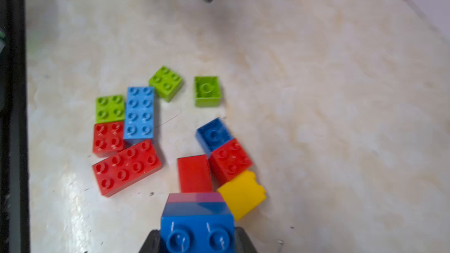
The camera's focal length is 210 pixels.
please estimate depth for the red square near 194,169
8.2 in

Looking at the picture, what's the actual width of the lime brick near 167,82?
1.3 in

Measure the straight-line distance from the red square near 194,169 to the lime brick near 167,82.
4.2 in

